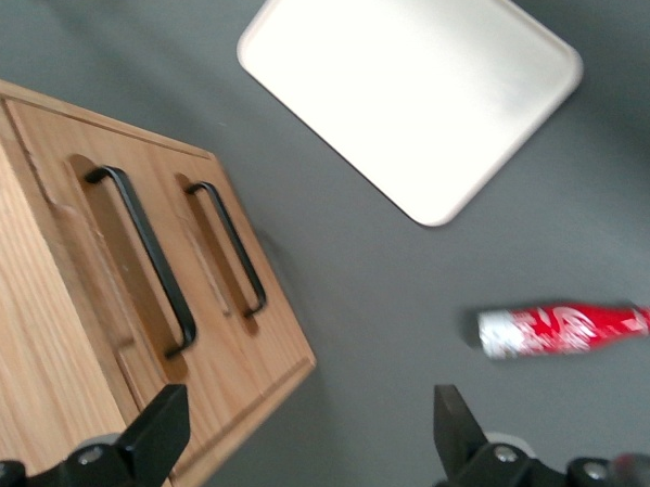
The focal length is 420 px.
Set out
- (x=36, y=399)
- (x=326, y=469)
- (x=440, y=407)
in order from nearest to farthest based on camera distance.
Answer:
1. (x=440, y=407)
2. (x=36, y=399)
3. (x=326, y=469)

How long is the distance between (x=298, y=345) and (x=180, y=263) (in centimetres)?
22.3

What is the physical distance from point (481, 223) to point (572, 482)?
0.46 metres

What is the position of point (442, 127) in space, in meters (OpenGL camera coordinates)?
(0.147, 0.146, -0.524)

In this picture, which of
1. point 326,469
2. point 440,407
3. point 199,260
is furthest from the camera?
point 326,469

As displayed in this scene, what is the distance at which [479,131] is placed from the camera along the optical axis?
513mm

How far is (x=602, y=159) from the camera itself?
478 millimetres

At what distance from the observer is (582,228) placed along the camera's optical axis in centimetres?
48.8

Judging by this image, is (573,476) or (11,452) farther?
(11,452)

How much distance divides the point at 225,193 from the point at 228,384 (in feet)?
0.92

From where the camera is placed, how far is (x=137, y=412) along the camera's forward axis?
28.0 cm

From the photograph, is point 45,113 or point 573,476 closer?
point 573,476

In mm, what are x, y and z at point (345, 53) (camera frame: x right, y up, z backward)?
(27, 250, -552)

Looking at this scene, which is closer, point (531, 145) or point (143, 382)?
point (143, 382)

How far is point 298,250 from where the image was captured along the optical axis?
23.09 inches

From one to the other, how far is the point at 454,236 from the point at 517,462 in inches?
18.04

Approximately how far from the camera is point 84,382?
273 mm

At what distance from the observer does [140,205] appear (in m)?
0.35

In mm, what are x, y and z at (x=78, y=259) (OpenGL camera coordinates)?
(-172, -11, -293)

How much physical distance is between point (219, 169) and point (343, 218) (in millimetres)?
189

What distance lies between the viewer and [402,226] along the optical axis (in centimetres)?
54.6

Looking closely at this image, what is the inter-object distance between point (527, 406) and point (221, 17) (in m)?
0.67

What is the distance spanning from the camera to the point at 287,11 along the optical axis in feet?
1.87
